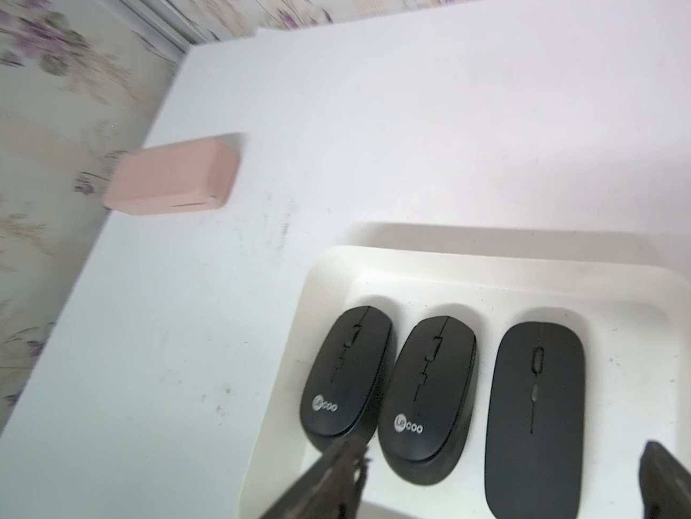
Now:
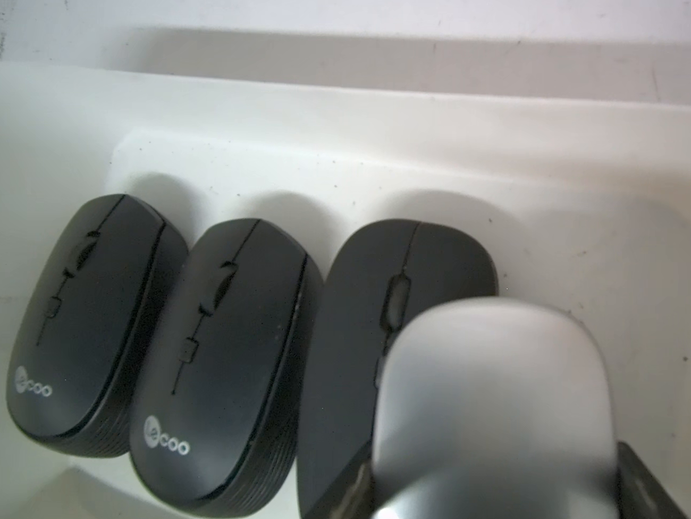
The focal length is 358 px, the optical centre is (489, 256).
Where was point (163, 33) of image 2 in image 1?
[384, 225]
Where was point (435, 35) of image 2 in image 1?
[532, 228]
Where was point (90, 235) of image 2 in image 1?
[355, 326]
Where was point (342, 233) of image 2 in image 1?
[487, 323]
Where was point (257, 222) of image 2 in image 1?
[448, 317]
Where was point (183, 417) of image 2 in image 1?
[419, 413]
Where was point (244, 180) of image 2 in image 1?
[430, 298]
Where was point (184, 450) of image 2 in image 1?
[419, 430]
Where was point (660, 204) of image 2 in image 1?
[651, 305]
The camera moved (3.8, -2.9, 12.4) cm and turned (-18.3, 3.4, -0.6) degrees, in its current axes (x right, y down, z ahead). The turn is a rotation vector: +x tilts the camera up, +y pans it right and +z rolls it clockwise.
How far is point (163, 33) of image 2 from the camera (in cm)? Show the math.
Same point in image 1: (384, 225)
Lens distortion: small, but non-square pixels can throw off triangulation
Estimated depth ≈ 16.1 cm
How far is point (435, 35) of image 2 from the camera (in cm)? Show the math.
Same point in image 1: (532, 228)
Lens distortion: small, but non-square pixels can throw off triangulation
Estimated depth ≈ 13.0 cm
